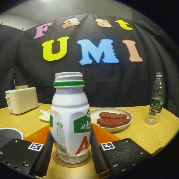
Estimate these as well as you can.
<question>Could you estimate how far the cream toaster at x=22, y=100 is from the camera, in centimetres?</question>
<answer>Maybe 34.8 cm.</answer>
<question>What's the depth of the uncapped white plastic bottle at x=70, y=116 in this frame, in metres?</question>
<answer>It's 0.079 m away.</answer>
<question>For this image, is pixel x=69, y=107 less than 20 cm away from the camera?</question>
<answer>yes</answer>
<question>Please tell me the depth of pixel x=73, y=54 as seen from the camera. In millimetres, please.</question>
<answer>Roughly 651 mm.</answer>
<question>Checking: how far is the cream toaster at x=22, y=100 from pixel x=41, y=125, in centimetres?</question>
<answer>Best guess: 25.4 cm.</answer>
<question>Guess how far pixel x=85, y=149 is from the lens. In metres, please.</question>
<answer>Looks like 0.090 m.</answer>
